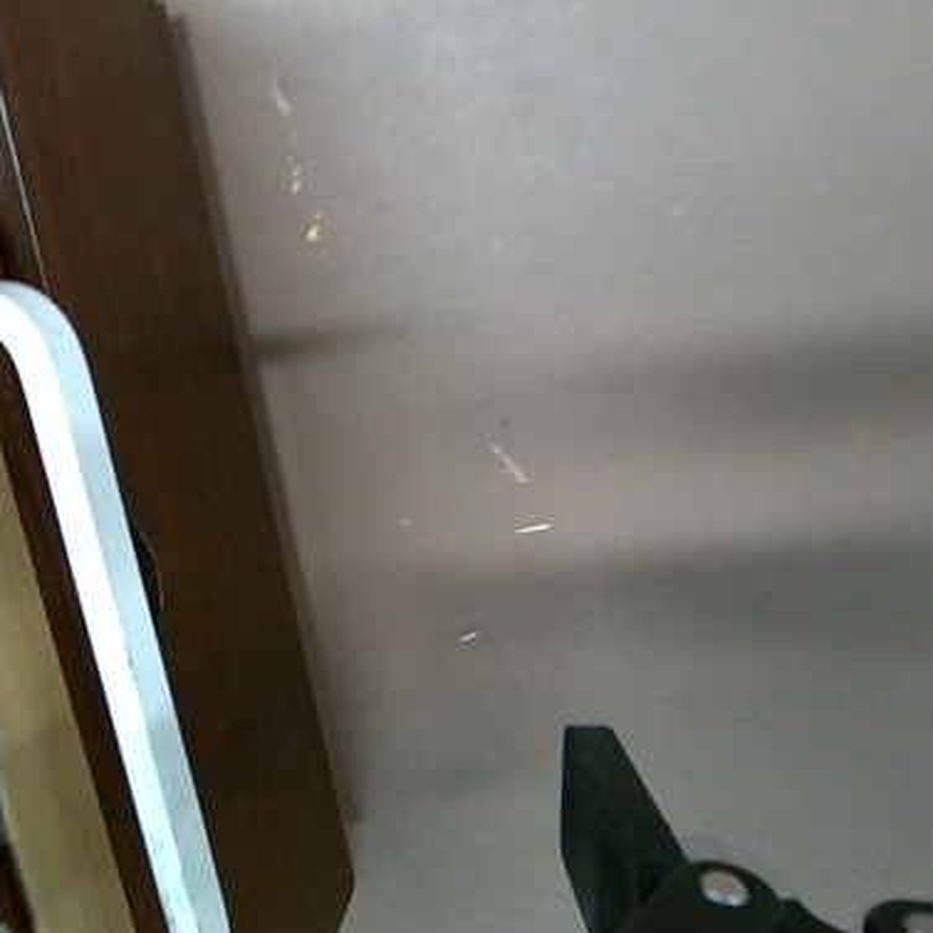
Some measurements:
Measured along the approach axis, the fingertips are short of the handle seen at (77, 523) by 1.3 cm.
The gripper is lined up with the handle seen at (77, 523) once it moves 3.8 cm left and 3.6 cm up.
